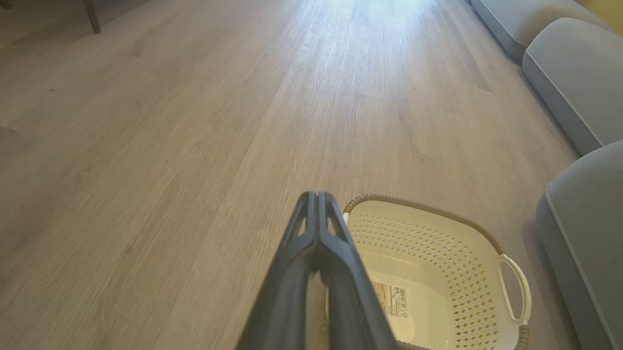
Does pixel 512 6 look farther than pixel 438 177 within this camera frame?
Yes

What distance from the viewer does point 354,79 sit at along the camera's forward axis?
3.437ft

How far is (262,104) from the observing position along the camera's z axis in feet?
2.731

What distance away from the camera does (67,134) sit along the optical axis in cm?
62.9

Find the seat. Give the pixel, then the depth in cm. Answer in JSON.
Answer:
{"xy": [616, 242], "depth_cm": 47.0}

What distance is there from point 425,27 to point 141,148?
66.95 inches

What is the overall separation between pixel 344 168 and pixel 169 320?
488 millimetres

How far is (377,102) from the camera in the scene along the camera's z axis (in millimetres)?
971

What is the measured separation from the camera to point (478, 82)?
1.277m

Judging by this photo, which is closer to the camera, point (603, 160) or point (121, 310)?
point (121, 310)

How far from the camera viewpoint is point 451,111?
1046 mm

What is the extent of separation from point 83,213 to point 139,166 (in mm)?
137

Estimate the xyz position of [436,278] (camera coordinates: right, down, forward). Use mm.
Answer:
(256, 214, 566)

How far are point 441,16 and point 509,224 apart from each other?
1750mm

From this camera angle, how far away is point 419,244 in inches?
21.82

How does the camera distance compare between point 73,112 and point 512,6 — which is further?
point 512,6

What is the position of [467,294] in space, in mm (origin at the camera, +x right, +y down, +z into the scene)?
(292, 225, 509)

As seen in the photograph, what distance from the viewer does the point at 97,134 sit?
0.645 metres

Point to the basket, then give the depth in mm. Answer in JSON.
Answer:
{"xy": [434, 242], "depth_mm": 540}
